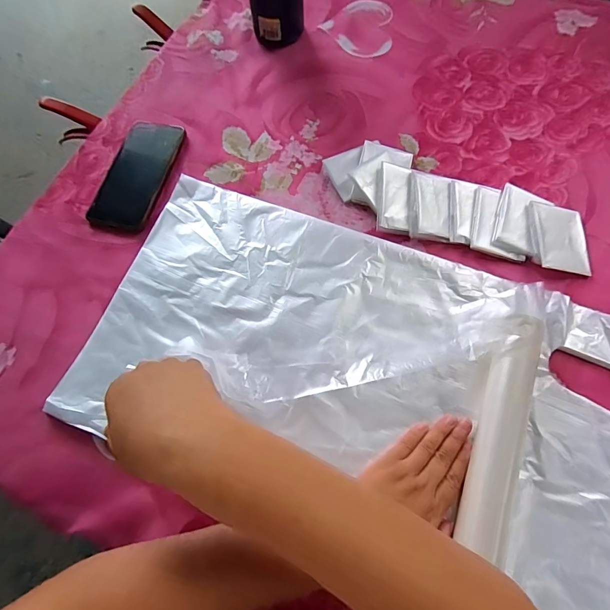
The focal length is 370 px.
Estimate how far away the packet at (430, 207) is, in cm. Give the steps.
Opposite edges: (430, 174), (429, 240)
True span across the view ~ 7.8 cm
Span in pixels = sqrt((430 - 429)**2 + (240 - 174)**2) = 66 px
Depth = focal length * true span / span in pixels = 370 * 7.8 / 66 = 43.7 cm
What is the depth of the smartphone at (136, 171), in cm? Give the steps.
Opposite edges: (160, 124), (110, 230)
True span across the view ~ 15.4 cm
Span in pixels = sqrt((160 - 110)**2 + (230 - 124)**2) = 117 px
Depth = focal length * true span / span in pixels = 370 * 15.4 / 117 = 48.7 cm
